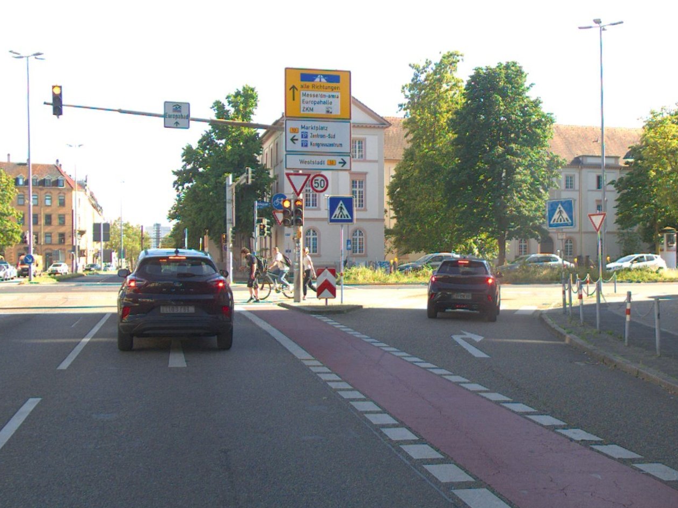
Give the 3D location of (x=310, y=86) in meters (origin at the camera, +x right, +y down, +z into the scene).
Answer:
(-0.88, -4.98, 27.23)

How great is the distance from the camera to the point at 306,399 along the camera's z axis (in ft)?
30.5

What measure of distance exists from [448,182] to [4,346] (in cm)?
5791

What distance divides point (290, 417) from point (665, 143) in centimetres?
4651

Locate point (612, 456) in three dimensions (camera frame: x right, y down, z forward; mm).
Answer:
(2156, 1530, 6692)

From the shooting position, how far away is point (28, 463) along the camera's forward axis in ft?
21.4

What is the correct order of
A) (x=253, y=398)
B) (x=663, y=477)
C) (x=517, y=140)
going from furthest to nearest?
(x=517, y=140), (x=253, y=398), (x=663, y=477)

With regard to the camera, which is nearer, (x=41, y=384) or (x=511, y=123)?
(x=41, y=384)

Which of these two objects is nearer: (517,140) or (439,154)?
(517,140)

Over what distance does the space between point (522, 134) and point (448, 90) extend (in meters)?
8.38

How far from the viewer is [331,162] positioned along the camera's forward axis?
1076 inches

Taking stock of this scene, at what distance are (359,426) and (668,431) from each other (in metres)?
2.86

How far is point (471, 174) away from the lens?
2675 inches

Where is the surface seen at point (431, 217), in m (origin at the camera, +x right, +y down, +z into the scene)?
(8.05, -3.05, 75.00)

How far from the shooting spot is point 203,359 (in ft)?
41.7

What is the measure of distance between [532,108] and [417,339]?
55.6 meters

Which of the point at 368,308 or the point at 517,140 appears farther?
the point at 517,140

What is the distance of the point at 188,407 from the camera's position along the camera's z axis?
8.84 m

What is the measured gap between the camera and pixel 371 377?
1116 centimetres

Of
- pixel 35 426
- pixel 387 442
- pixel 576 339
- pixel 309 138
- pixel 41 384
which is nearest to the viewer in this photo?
pixel 387 442

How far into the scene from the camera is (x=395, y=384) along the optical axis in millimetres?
10481

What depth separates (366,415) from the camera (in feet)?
27.6

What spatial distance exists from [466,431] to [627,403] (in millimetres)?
2511
